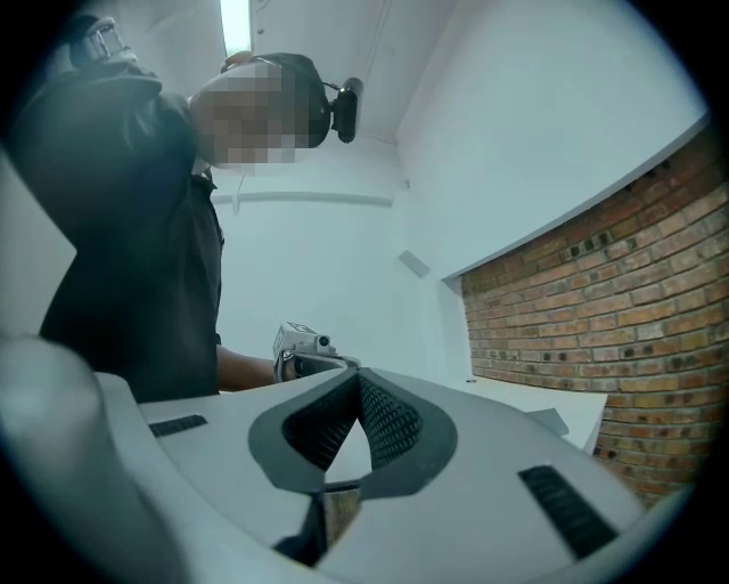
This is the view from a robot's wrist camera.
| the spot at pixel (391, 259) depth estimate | 126.1 centimeters. |
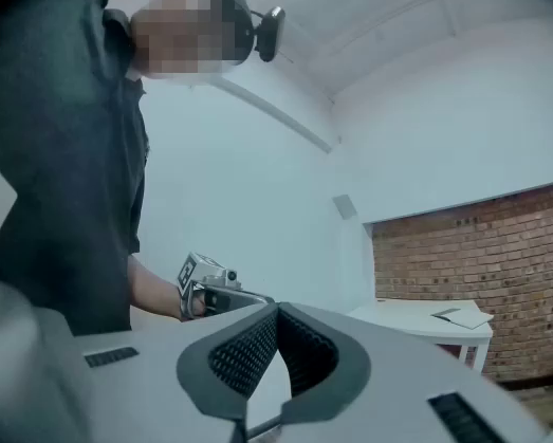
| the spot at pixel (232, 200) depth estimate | 79.4 centimeters. |
